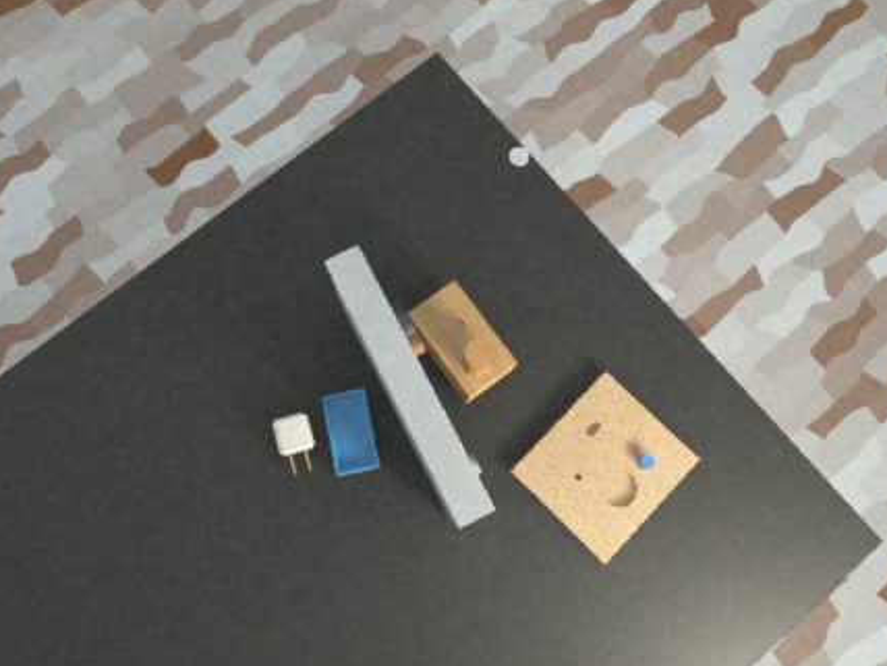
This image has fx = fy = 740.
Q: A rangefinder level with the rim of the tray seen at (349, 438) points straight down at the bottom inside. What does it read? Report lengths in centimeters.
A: 0.8
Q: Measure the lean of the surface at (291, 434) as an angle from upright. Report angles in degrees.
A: 89
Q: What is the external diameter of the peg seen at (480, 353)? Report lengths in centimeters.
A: 2.3
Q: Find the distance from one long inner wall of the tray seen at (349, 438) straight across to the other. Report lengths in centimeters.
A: 3.1
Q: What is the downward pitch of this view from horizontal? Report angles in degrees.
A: 79
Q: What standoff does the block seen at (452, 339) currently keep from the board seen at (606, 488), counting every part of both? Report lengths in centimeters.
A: 5.6
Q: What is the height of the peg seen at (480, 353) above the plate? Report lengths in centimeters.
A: 4.3
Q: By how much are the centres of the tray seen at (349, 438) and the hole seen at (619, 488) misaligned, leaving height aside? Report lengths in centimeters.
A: 22.2
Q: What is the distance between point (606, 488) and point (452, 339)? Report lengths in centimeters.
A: 17.5
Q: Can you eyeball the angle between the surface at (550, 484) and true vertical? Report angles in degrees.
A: 90
